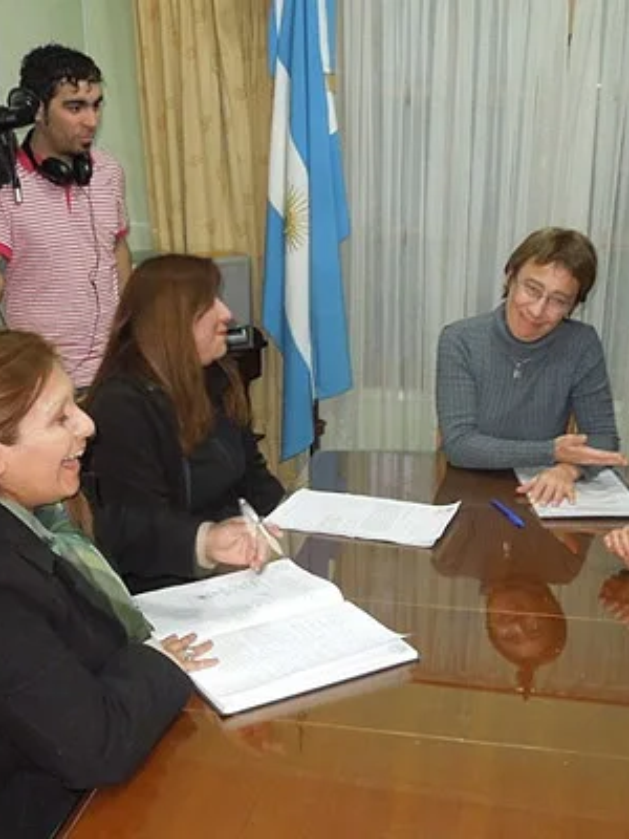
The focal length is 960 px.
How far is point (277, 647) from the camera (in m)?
1.32
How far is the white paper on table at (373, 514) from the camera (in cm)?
177.4
